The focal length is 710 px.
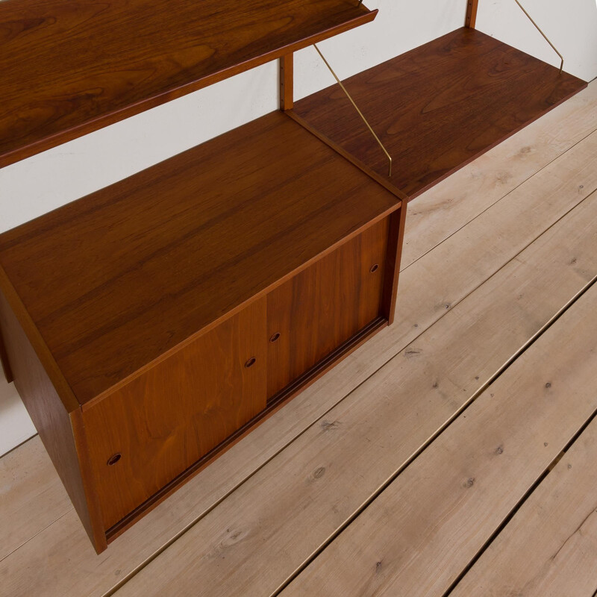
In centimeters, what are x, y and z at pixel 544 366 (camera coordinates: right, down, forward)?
(72, 20, 207)

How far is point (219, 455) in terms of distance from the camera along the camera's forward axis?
5.65 ft

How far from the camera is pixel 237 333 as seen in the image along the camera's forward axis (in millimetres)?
1498

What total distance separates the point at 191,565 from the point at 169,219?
80 centimetres

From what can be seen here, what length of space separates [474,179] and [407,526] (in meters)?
1.45

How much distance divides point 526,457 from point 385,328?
1.84 feet

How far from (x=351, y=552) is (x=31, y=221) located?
1.04 meters

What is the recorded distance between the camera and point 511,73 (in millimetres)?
2037

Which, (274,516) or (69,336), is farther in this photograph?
(274,516)

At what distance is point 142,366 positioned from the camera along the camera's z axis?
1.26 m

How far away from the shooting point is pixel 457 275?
7.63 ft

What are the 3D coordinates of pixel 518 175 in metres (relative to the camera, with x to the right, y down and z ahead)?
(0.84, -0.47, 2.71)

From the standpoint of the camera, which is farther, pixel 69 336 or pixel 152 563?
pixel 152 563

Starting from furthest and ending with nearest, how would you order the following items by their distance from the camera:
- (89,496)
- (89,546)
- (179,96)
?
1. (89,546)
2. (89,496)
3. (179,96)

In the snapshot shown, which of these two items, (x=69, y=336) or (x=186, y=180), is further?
(x=186, y=180)

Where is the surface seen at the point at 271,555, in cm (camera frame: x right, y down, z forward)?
(-6, 60, 166)

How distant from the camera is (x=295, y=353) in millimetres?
1759

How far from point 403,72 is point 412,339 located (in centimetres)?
78

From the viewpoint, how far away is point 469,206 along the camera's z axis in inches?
101

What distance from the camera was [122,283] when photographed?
4.56 ft

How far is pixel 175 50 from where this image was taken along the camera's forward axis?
4.11 ft

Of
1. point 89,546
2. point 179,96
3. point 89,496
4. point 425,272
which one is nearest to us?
point 179,96

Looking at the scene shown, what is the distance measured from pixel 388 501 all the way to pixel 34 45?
1280 millimetres
